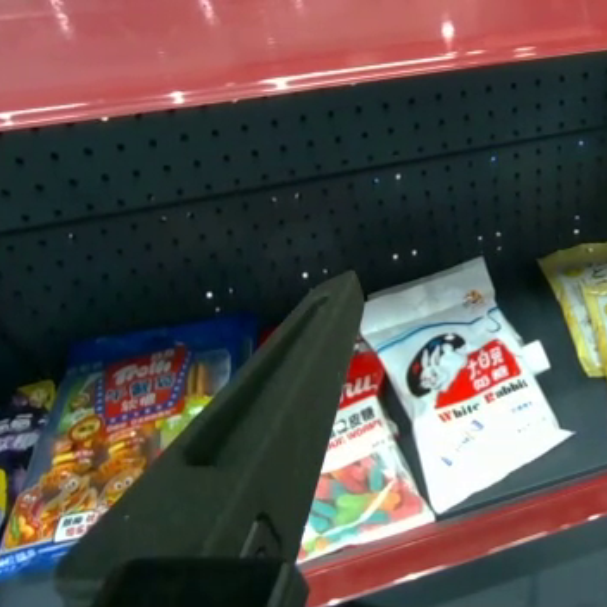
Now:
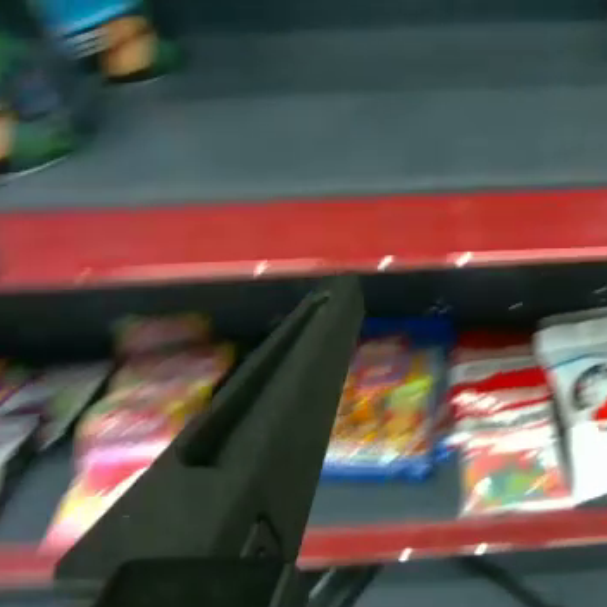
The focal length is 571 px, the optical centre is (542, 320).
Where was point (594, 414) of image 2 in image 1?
[439, 399]
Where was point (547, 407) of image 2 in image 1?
[375, 403]
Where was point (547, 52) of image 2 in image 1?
out of view
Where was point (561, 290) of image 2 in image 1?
[385, 256]
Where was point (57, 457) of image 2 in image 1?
out of view
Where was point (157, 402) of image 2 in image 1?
out of view
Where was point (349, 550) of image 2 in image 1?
out of view
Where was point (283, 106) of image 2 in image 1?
out of view
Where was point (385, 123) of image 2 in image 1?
out of view
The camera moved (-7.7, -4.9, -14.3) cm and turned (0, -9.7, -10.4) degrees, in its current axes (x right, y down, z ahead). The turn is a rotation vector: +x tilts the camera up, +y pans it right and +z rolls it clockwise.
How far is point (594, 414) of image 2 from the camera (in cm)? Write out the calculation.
Same point in image 1: (439, 399)
Lens distortion: small
Without the rotation = (439, 399) rotated by (0, 9.7, 10.4) degrees = (524, 387)
Parallax in x = 524 - 594 = -70 px
Pixels from centre = 524 - 542 = -18 px
Depth = (focal length * move right - pixels from centre * move ahead) / parallax = (571 * (-7.7) - (-18) * (-14.3)) / (-70) = (-4396.7 - 257.4) / (-70) = -4654.1 / (-70) = 66.5 cm
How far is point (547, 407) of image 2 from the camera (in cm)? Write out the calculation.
Same point in image 1: (375, 403)
Lens distortion: small
Without the rotation = (375, 403) rotated by (0, 9.7, 10.4) degrees = (464, 378)
Parallax in x = 464 - 547 = -83 px
Pixels from centre = 464 - 542 = -78 px
Depth = (focal length * move right - pixels from centre * move ahead) / parallax = (571 * (-7.7) - (-78) * (-14.3)) / (-83) = (-4396.7 - 1115.4) / (-83) = -5512.1 / (-83) = 66.4 cm
